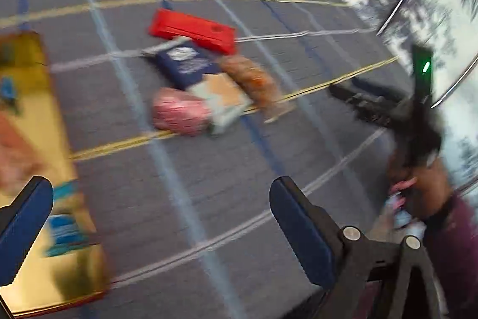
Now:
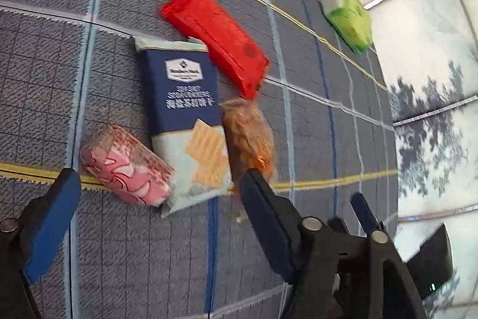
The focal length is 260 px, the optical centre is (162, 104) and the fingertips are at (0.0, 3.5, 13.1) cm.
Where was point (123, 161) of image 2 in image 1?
[176, 101]
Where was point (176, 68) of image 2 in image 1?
[176, 54]
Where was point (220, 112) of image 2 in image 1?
[218, 66]
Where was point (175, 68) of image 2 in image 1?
[175, 54]
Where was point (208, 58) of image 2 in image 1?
[193, 42]
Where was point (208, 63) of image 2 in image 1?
[194, 45]
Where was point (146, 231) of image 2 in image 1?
[215, 148]
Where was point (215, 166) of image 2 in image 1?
[232, 93]
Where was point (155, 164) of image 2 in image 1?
[195, 98]
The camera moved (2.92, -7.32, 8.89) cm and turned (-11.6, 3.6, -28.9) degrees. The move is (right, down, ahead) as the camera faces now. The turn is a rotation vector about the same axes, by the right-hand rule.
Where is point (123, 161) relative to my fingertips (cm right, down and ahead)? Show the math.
Match in image 1: (176, 101)
Lens distortion: small
With the camera's turn undone = (176, 101) rotated by (11.6, -3.6, 28.9) degrees = (173, 53)
Parallax in y = 53 − 161 = -108 px
Pixels from centre = 53 − 104 = -51 px
Depth = (focal length × move down − pixels from centre × move ahead) / parallax = (260 × (-7.32) − (-51) × 8.89) / (-108) = (-1903.2 − (-453.39)) / (-108) = -1449.81 / (-108) = 13.4 cm
Right of the camera = (x − centre x) × depth / focal length = (123 − 162) × 13.4 / 260 = -2.0 cm
Down from the camera = (y − centre y) × depth / focal length = (161 − 104) × 13.4 / 260 = 2.9 cm
From the fingertips = (right, down, depth) − fingertips = (-2.0, 2.9, 13.4) − (0.0, 3.5, 13.1) = (-2.0, -0.6, 0.3) cm
Between the fingers? maybe
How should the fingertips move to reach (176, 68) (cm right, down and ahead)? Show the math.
Match in image 1: (176, 54)
Lens distortion: small
With the camera's turn undone = (176, 54) rotated by (11.6, -3.6, 28.9) degrees = (198, 9)
Parallax in y = 9 − 68 = -59 px
Pixels from centre = 9 − 104 = -95 px
Depth = (focal length × move down − pixels from centre × move ahead) / parallax = (260 × (-7.32) − (-95) × 8.89) / (-59) = (-1903.2 − (-844.55)) / (-59) = -1058.65 / (-59) = 17.9 cm
Right of the camera = (x − centre x) × depth / focal length = (176 − 162) × 17.9 / 260 = 1.0 cm
Down from the camera = (y − centre y) × depth / focal length = (68 − 104) × 17.9 / 260 = -2.5 cm
From the fingertips = (right, down, depth) − fingertips = (1.0, -2.5, 17.9) − (0.0, 3.5, 13.1) = (1.0, -6.0, 4.8) cm
Between the fingers? no
